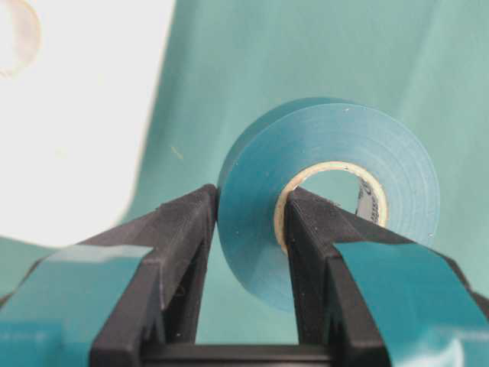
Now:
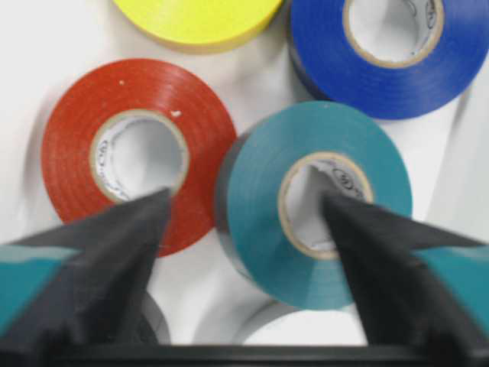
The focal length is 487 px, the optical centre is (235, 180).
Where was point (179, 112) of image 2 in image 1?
out of view
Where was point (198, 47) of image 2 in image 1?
out of view
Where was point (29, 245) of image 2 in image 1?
on the gripper
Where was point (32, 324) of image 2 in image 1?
on the gripper
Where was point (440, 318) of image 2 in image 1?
on the gripper
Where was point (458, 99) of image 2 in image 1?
out of view
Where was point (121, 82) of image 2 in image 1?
out of view
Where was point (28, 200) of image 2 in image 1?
out of view
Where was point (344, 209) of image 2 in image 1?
on the gripper
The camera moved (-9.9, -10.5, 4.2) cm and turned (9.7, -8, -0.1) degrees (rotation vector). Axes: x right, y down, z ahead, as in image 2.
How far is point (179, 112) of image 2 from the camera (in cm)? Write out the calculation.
Same point in image 1: out of view, so can't triangulate
Depth ≈ 16.9 cm
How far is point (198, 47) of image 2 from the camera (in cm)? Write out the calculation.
Same point in image 1: out of view, so can't triangulate
Depth ≈ 17.6 cm
